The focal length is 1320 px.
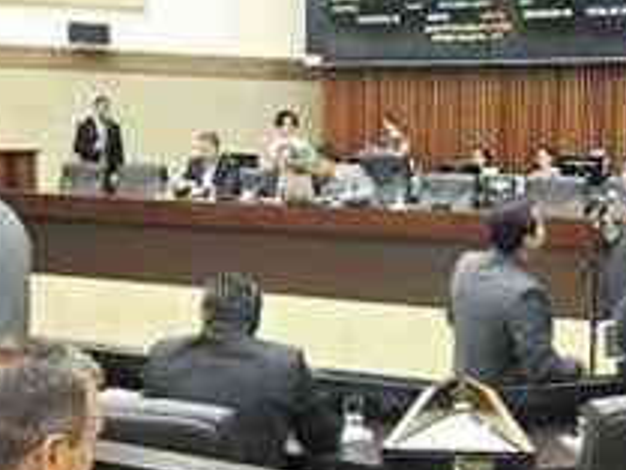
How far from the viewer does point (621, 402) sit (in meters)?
2.88

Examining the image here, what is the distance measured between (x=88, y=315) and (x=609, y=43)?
5469 mm

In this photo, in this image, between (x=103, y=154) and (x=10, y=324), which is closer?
(x=10, y=324)

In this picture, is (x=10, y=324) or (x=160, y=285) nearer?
(x=10, y=324)

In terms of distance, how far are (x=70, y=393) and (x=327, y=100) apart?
40.0 ft

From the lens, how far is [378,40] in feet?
43.0

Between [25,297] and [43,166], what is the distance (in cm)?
998

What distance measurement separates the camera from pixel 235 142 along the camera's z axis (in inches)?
554

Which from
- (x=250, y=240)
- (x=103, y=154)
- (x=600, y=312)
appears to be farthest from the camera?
(x=103, y=154)

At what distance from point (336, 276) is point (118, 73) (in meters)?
4.94

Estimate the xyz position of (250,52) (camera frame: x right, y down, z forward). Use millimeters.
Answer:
(-646, -1899, 14079)

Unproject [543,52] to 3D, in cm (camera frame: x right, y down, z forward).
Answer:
(213, -167, 1219)

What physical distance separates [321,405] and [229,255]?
637 cm

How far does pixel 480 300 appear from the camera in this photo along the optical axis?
4.34 metres

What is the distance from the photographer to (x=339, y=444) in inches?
138

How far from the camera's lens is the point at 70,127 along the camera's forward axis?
43.4 ft

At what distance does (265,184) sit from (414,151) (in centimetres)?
304

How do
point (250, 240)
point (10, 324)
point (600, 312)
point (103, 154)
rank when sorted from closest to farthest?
point (10, 324)
point (600, 312)
point (250, 240)
point (103, 154)

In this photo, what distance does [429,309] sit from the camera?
353 inches

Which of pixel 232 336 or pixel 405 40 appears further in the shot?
pixel 405 40

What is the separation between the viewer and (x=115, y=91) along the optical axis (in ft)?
43.9

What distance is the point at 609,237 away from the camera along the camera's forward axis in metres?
7.51

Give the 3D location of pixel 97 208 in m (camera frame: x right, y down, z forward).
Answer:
(-1.66, -0.20, 10.32)
